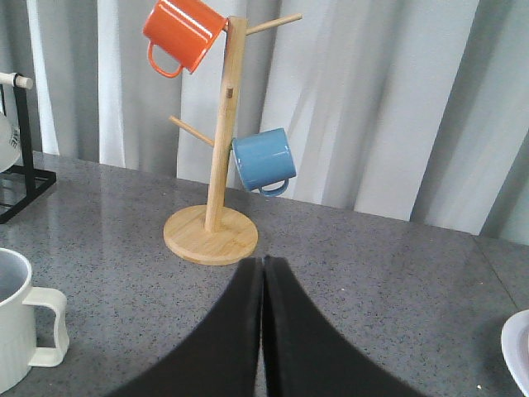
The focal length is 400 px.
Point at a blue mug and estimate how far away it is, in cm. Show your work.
Pixel: (263, 156)
Edges: (238, 170), (292, 158)
Size in the image = √((292 − 238)² + (170 − 158)²) = 55 px
True size ≈ 6.8 cm
Depth = focal length × true size / size in the image = 400 × 6.8 / 55 = 49.5 cm
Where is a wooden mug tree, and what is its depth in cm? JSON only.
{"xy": [210, 233], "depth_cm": 55.6}
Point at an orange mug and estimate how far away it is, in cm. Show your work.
Pixel: (184, 26)
Edges: (149, 16), (204, 53)
Size in the image = √((204 − 149)² + (53 − 16)²) = 66 px
True size ≈ 7.2 cm
Depth = focal length × true size / size in the image = 400 × 7.2 / 66 = 43.6 cm
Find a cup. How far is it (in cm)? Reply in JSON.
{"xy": [21, 355], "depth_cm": 33.4}
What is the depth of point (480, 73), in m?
0.589
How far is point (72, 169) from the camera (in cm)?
67.5
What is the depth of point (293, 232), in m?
0.611
